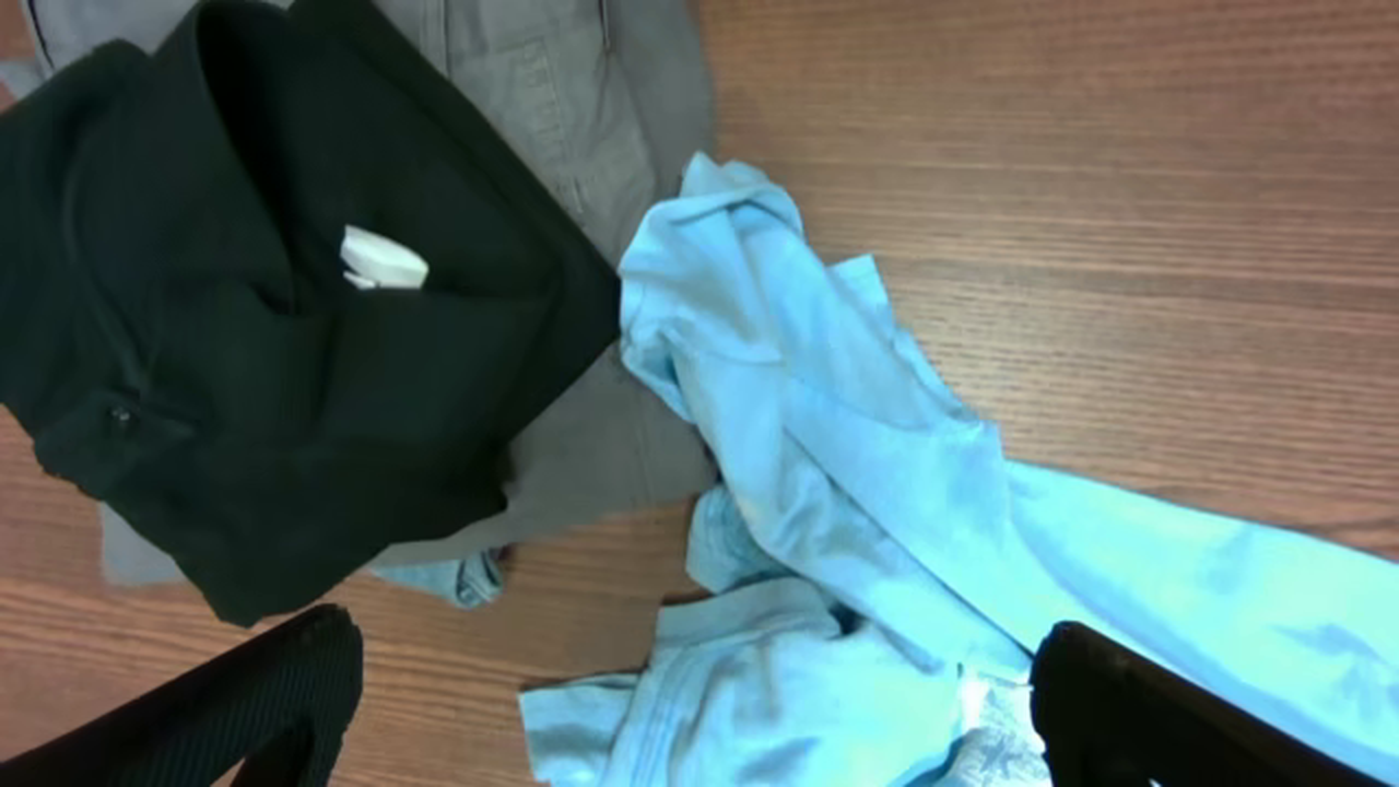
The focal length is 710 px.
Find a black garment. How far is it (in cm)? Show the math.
Position in the image: (285, 412)
Edge pixels: (69, 68), (462, 523)
Apparent span = sqrt((462 - 69)^2 + (523 - 68)^2) = 601 px
Physical span: about 20.1 cm
Distance from the camera = focal length * physical span / apparent span = 710 * 20.1 / 601 = 23.7 cm
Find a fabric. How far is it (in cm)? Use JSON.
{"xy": [600, 112], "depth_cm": 27.3}
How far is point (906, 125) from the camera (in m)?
0.326
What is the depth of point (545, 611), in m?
0.347
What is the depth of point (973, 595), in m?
0.297
